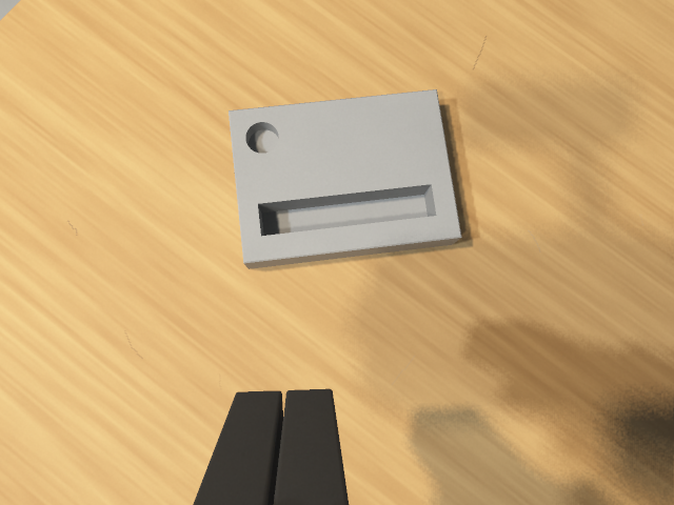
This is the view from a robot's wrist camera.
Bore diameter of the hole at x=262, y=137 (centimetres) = 1.3
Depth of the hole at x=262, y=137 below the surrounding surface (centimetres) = 0.8
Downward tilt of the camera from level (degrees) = 80
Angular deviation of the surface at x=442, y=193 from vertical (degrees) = 90
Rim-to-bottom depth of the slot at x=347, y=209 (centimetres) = 1.5
